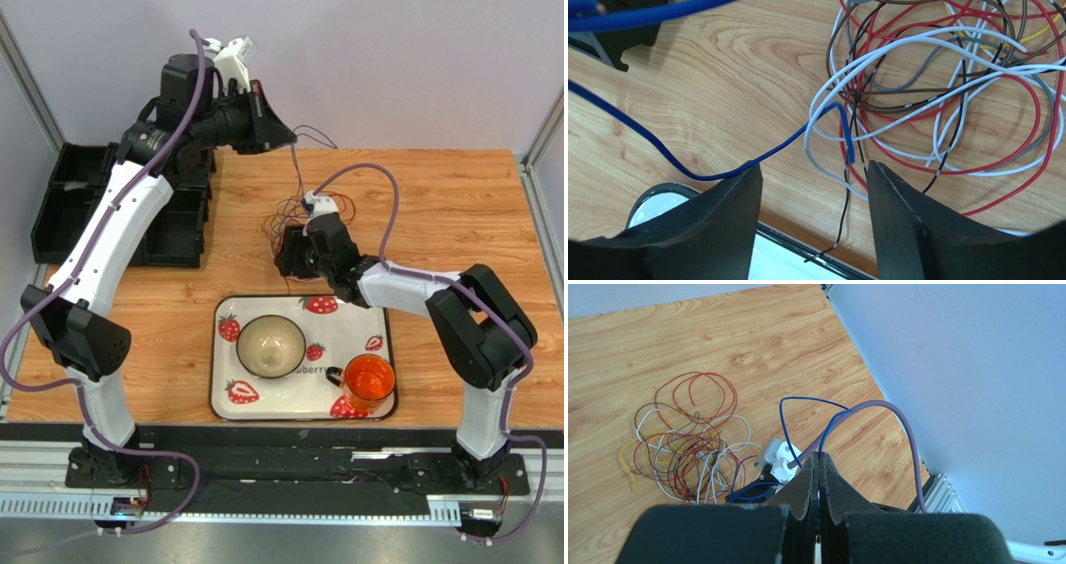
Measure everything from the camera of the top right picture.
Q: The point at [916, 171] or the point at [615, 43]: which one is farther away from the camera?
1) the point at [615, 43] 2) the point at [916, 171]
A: 1
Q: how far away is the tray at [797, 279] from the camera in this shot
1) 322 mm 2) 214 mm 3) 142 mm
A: 2
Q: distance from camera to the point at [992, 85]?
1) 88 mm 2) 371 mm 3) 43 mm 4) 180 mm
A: 4
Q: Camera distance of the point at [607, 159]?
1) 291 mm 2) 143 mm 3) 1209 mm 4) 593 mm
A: 1
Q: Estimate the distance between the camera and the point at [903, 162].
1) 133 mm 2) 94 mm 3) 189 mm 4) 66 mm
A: 3
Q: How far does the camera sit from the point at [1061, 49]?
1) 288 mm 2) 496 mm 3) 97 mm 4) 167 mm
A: 4
